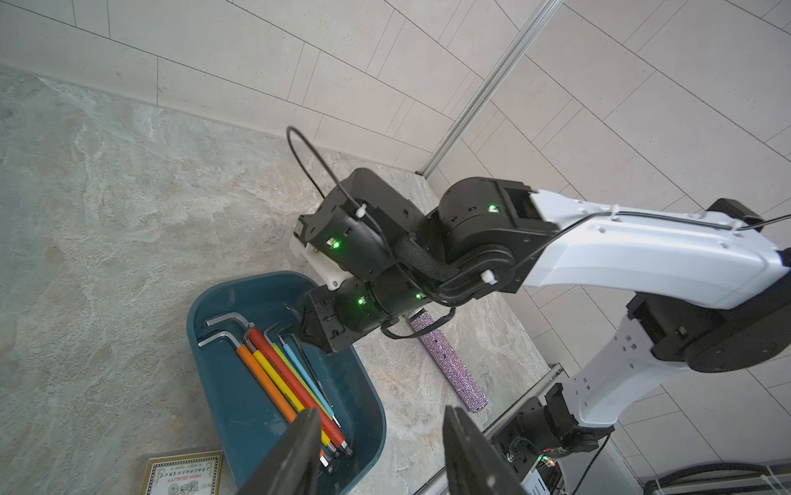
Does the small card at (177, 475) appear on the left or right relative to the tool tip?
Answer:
left
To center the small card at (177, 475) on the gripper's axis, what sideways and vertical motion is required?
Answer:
18cm left; 18cm down
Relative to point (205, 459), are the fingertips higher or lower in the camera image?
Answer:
higher
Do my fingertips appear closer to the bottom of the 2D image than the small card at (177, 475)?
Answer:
no
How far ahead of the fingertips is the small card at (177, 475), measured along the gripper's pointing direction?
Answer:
7cm
